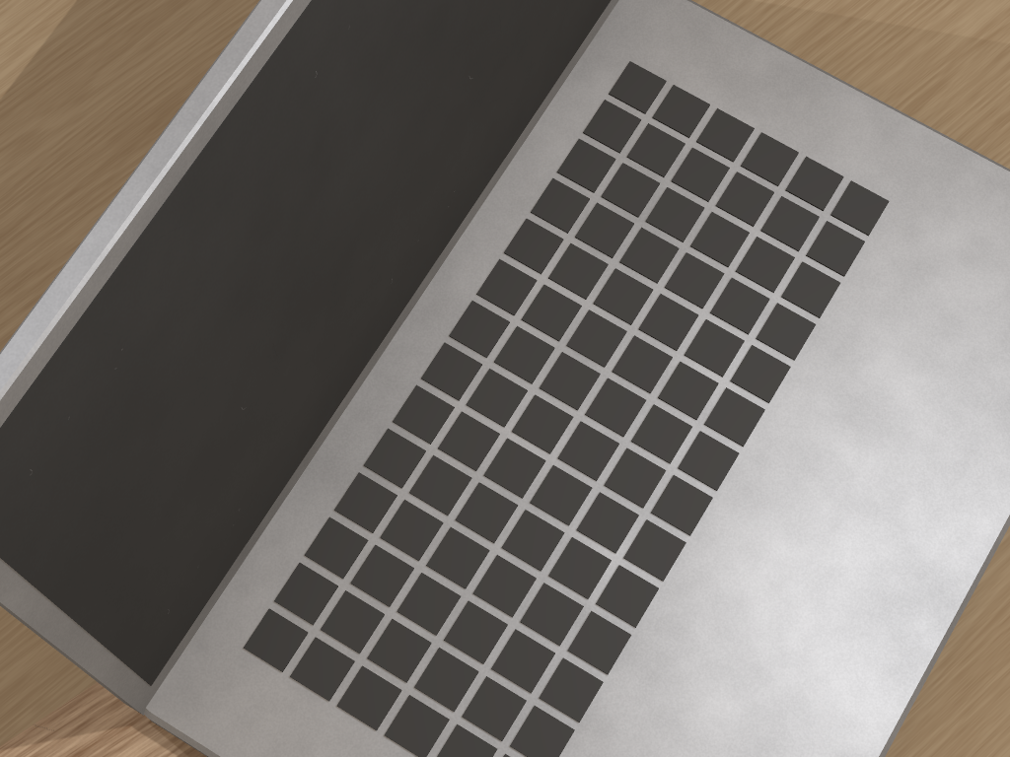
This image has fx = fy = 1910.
As the crow flies, the point at (x=74, y=172) to the laptop seen at (x=517, y=395) is 19.2 centimetres.
The estimated distance from the point at (x=329, y=444) to the point at (x=520, y=278) is 9.2 centimetres.
The distance between the lens and the laptop seen at (x=517, y=395) is 68.3 centimetres.
From the viewpoint of this photo, the point at (x=854, y=702) is 64.9 centimetres away.
In camera coordinates, the point at (x=609, y=49) has a depth of 72.8 centimetres.
